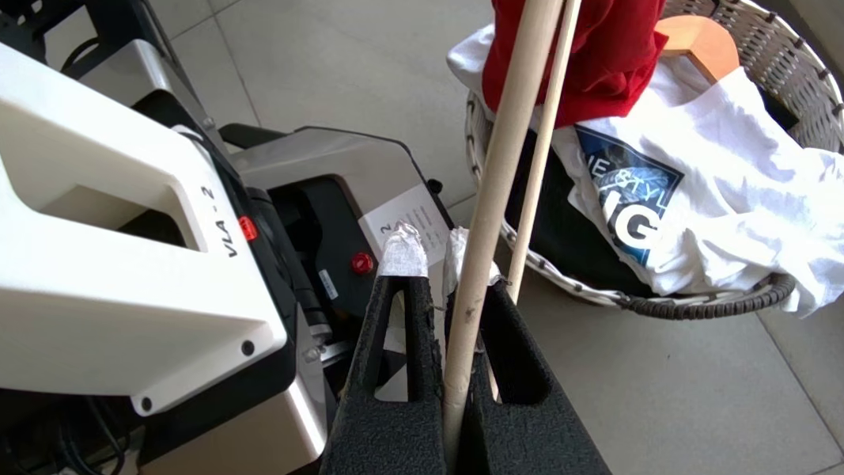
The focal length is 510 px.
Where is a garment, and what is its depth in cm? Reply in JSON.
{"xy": [720, 205], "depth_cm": 48.8}
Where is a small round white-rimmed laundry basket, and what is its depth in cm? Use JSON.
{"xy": [780, 61], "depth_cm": 53.8}
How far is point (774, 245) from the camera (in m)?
0.452
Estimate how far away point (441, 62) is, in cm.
97.4
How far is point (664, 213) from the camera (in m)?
0.509
